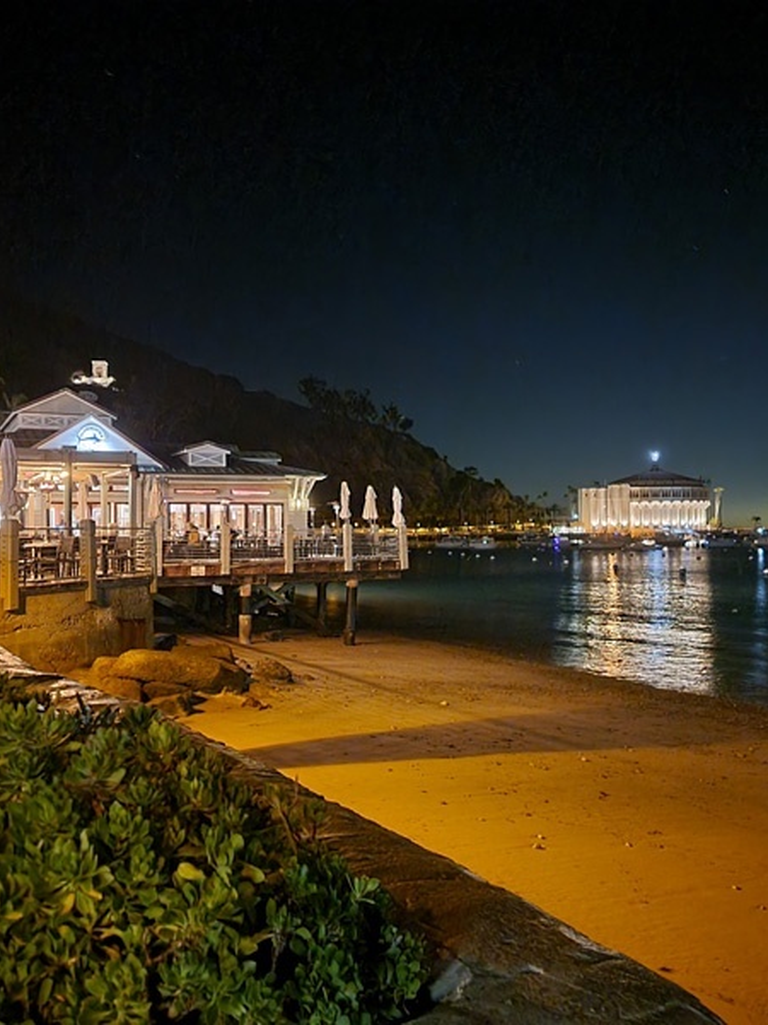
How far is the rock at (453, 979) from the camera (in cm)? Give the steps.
Edge pixels: (464, 963), (433, 1001)
Real span ≈ 12.7 cm
Span in pixels = √((464 − 433)² + (1001 − 963)²) = 49 px
Focal length ≈ 920 px
Distance from the camera = focal length × real span / span in pixels = 920 × 12.7 / 49 = 238.4 cm
